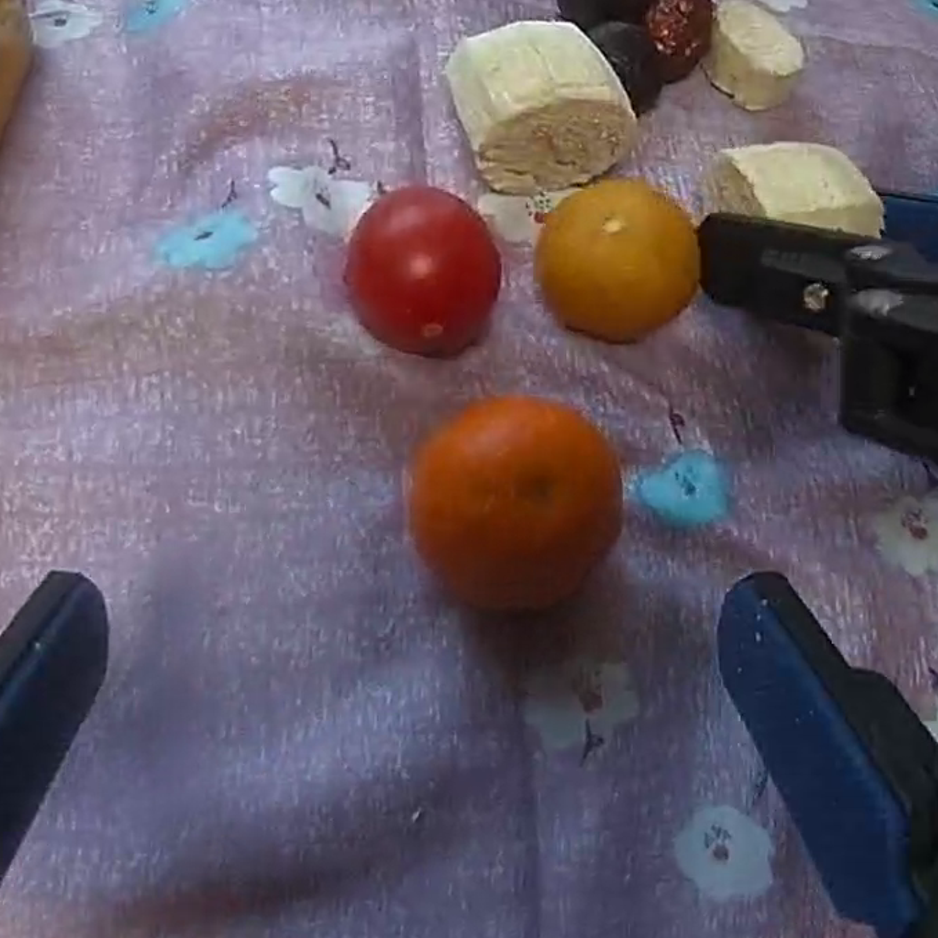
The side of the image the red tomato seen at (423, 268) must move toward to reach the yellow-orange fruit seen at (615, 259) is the right.
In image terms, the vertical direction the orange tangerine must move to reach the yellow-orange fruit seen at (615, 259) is up.
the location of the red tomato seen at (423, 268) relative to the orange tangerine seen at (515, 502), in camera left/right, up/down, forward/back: 1.4 cm to the left, 3.8 cm up and 2.5 cm forward
